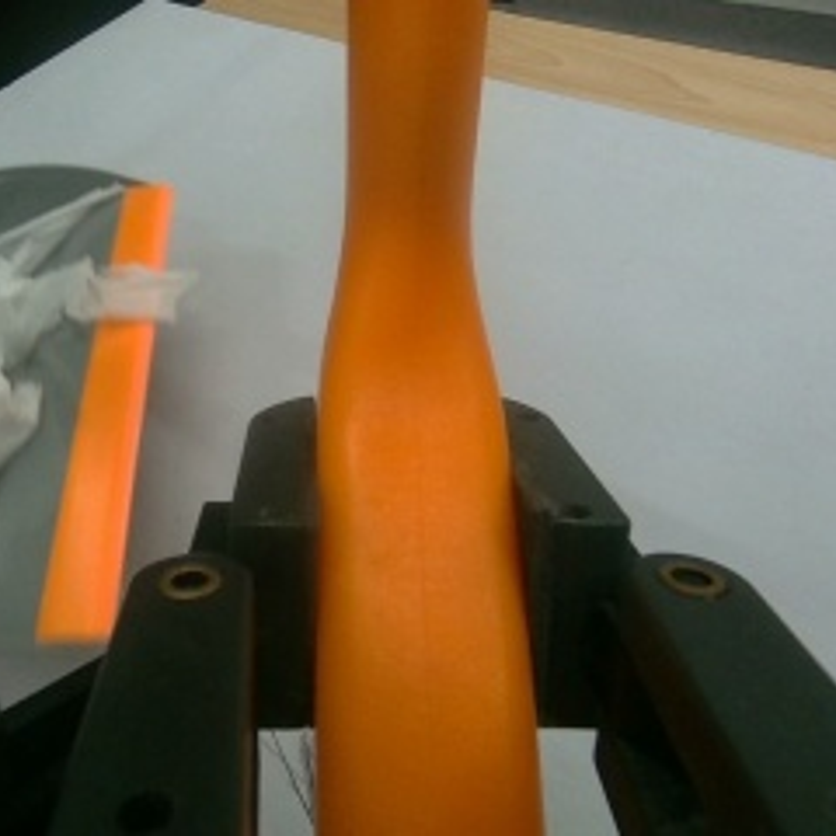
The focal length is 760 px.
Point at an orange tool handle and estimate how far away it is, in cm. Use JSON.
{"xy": [426, 715], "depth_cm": 7.0}
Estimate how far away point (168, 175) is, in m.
0.378
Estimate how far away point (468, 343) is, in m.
0.094
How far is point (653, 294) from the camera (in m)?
0.270
